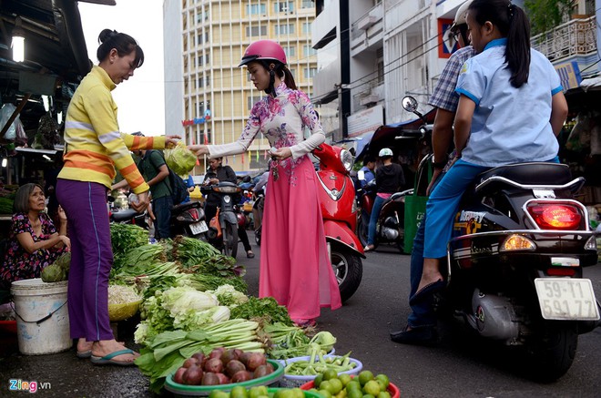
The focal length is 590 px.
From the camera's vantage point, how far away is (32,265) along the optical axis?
547 centimetres

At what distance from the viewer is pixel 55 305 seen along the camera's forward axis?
434cm

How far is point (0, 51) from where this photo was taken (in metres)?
7.75

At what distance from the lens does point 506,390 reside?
10.7ft

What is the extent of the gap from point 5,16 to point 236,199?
4.77 metres

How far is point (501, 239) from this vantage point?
10.8 ft

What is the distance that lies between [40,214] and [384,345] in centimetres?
363

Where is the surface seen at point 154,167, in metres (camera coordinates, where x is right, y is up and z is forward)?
(-2.02, 0.44, 8.17)

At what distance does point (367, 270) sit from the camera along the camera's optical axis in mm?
8688

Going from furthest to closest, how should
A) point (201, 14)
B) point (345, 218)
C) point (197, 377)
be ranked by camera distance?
point (201, 14), point (345, 218), point (197, 377)

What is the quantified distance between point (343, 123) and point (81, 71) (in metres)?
25.5

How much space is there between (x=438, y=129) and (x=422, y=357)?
1.54 metres

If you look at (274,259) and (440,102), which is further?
(274,259)

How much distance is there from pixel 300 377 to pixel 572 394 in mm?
1493

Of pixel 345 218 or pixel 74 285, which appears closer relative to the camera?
pixel 74 285

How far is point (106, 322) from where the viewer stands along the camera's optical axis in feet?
13.1

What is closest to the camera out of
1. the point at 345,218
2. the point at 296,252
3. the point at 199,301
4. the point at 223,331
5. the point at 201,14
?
the point at 223,331

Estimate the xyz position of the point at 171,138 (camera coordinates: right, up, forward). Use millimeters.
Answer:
(-1036, 483, 4754)

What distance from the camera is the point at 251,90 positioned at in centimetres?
7588

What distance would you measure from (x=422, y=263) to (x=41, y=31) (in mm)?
5515

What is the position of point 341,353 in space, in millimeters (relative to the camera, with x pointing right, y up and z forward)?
(292, -1089, 4160)

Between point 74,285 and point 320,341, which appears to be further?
point 74,285

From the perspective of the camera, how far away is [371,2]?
108ft
